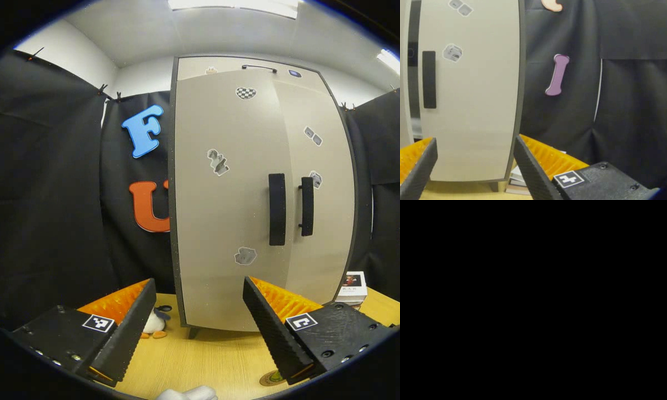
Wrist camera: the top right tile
Tell me the distance between the camera and the point at (511, 98). 40.0cm
From the camera, how far is the point at (497, 127)? 40.9cm
farther from camera: the point at (507, 170) than the point at (433, 28)? yep
Given the point at (526, 23) and the point at (473, 54), return the one closer to the camera. the point at (473, 54)
Along the viewing direction, how far away is the point at (475, 108)? 36.9cm
Find the distance between the point at (526, 23) and the point at (511, 98). 74.8cm
Distance from the point at (497, 127) to the point at (475, 108)? 8.5cm
